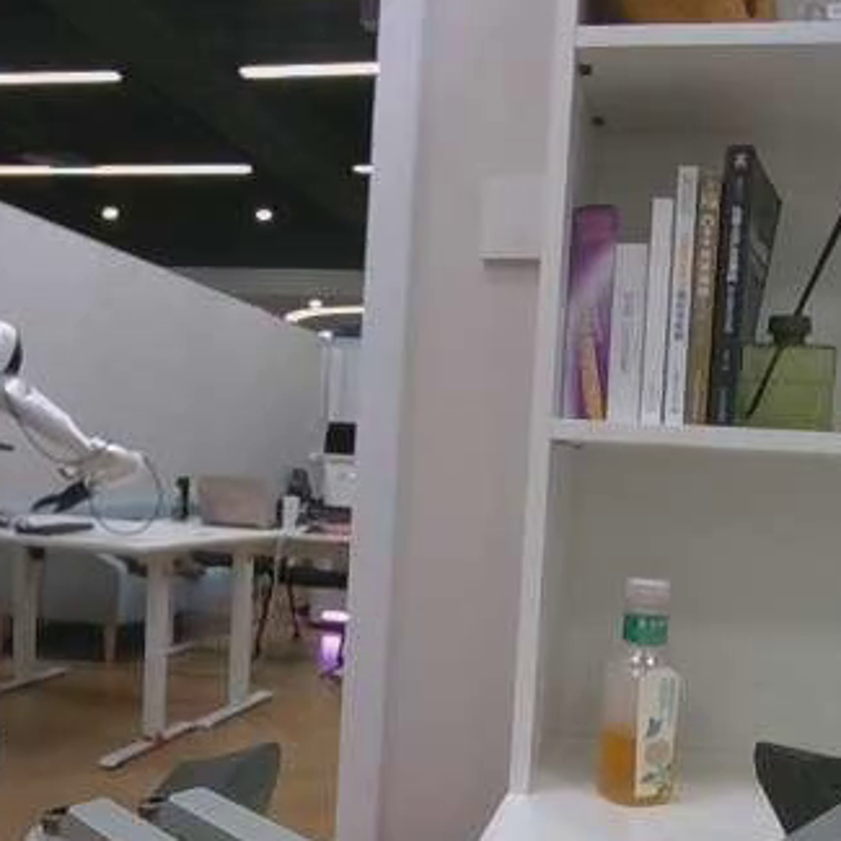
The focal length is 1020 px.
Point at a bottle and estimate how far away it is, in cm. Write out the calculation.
Pixel: (645, 689)
Opposite edges: (634, 804), (651, 580)
Size in pixels = √((651 − 634)² + (804 − 580)²) = 225 px
Physical size ≈ 20.1 cm
Distance from the camera = focal length × physical size / size in pixels = 1020 × 20.1 / 225 = 91.1 cm
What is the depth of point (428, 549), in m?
1.20
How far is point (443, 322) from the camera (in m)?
1.18
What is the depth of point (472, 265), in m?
1.17
